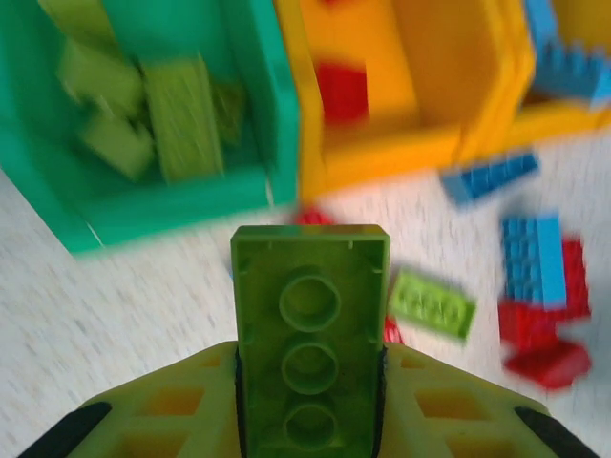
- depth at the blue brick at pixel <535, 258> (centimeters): 25.4
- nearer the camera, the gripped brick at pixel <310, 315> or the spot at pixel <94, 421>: spot at pixel <94, 421>
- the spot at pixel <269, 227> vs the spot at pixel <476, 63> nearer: spot at pixel <269, 227>
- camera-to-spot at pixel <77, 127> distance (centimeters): 19.8
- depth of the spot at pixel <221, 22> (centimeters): 23.4
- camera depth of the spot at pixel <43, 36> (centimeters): 18.5
